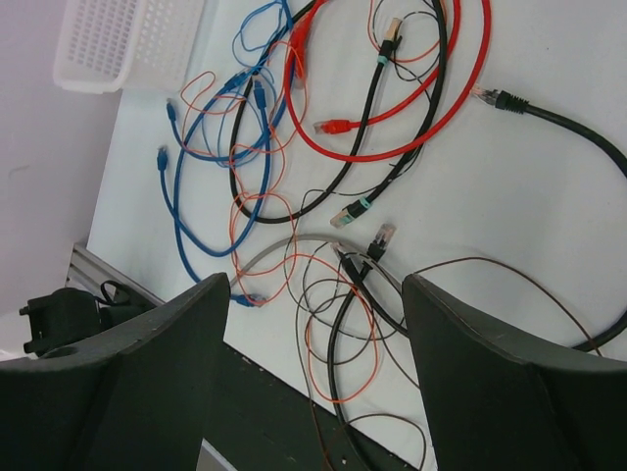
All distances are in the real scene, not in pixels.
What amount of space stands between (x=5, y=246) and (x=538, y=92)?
0.82 m

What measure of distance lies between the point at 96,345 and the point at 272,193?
1.217 ft

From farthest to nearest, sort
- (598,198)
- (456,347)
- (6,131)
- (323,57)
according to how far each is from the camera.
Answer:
(6,131) → (323,57) → (598,198) → (456,347)

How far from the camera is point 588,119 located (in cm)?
26.9

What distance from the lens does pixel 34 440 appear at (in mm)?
53

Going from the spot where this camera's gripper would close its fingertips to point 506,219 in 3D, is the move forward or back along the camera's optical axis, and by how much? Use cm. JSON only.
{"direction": "forward", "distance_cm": 14.5}

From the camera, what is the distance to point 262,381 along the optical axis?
0.42 m

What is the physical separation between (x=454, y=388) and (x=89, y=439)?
3.09 inches

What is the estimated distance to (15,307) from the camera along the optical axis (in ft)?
2.29

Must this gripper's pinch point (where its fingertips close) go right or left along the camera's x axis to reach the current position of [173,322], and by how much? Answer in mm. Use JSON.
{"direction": "left", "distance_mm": 35}

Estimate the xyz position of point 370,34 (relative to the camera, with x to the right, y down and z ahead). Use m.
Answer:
(0.054, -0.205, 0.386)

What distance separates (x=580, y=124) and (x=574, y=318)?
13.8 cm

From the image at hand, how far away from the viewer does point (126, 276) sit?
0.62 meters

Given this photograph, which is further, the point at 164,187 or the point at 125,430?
the point at 164,187

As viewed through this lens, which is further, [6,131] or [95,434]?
[6,131]

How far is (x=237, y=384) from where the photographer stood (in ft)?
1.45

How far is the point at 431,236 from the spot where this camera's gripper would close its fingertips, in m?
0.20

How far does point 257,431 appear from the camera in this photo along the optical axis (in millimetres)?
416

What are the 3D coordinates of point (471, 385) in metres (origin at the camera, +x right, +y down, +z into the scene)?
(0.034, 0.032, 0.083)

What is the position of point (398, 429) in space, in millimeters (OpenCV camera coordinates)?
(69, 165, 327)

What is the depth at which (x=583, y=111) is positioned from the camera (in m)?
0.27

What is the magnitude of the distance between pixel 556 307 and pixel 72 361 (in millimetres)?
295

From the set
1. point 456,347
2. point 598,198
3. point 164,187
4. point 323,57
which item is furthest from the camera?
point 164,187

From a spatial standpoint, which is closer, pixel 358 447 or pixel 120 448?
pixel 120 448

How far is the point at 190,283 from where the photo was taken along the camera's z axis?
520 mm

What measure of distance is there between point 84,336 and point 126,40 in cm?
52.3

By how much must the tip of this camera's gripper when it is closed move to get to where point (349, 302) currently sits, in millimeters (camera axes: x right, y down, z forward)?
(31, 44, 212)
